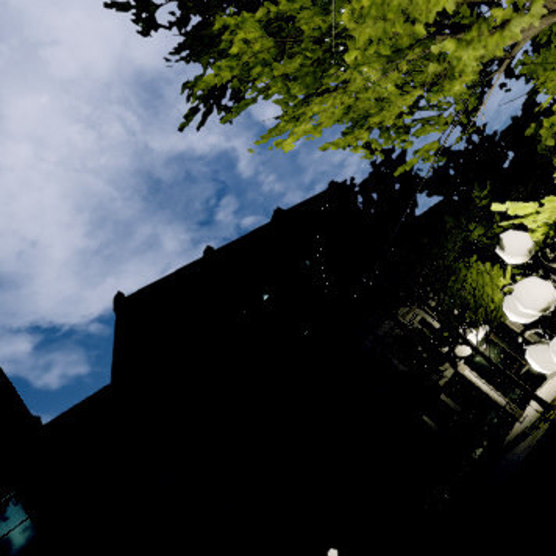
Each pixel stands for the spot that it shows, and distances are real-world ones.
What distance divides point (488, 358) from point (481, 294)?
7.84 ft

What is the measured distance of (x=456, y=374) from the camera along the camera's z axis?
23428mm

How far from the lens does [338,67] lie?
4.82 m

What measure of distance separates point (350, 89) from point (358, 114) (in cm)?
79

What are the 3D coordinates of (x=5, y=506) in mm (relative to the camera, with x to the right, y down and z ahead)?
(-8075, 6646, 14930)

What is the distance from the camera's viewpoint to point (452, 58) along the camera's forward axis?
13.3 ft

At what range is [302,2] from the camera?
14.4 feet

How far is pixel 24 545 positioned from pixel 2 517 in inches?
41.5

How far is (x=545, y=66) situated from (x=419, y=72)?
153cm

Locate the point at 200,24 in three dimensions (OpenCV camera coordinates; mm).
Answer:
(-1057, -3465, 6386)

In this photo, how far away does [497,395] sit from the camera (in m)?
23.0

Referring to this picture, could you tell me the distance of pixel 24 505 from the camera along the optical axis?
1506cm

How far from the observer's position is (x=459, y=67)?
4.10 meters

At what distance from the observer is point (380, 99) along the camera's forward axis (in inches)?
223

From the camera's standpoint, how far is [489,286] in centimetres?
1940

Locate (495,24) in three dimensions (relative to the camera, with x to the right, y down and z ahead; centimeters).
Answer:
(186, -220, 424)
